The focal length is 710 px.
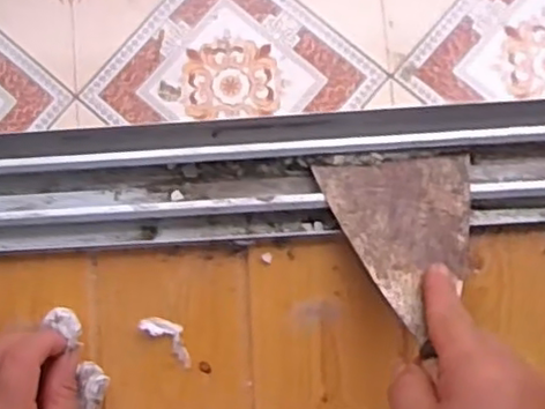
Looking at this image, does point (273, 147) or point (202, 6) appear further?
point (202, 6)

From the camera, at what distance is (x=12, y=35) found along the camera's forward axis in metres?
1.319

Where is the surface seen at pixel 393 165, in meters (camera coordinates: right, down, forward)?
(0.067, -0.023, 0.462)

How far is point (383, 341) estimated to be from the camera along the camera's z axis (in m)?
0.458

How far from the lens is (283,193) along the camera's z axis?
0.454m

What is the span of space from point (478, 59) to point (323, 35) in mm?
284

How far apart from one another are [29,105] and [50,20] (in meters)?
0.175

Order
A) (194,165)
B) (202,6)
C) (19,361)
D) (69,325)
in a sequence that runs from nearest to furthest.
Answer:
(19,361) → (69,325) → (194,165) → (202,6)

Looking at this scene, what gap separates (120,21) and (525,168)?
1.035 m

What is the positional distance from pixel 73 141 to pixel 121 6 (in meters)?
1.004

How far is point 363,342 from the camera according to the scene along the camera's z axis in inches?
17.90

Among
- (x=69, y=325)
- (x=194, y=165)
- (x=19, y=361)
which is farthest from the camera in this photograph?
(x=194, y=165)

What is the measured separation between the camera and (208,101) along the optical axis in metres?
1.372

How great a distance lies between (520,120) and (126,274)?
0.261m

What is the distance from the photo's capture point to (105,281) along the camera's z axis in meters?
0.428

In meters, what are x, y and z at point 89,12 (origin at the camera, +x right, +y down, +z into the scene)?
(-0.356, -0.375, 1.354)

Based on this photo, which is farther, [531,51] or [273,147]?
[531,51]

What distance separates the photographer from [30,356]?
364mm

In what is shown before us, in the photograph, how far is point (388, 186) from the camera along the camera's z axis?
45.5cm

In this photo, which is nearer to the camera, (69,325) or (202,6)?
(69,325)

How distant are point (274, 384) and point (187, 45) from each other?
3.369 ft

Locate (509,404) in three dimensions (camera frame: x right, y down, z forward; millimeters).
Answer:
(98, 88, 345)

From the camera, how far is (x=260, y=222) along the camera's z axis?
450mm
